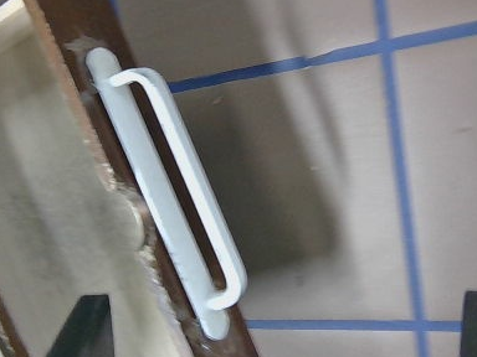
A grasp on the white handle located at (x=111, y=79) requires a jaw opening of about 3.9cm.
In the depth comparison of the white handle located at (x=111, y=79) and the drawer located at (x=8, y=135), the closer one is the white handle.
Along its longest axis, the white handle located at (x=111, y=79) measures 15.7cm.
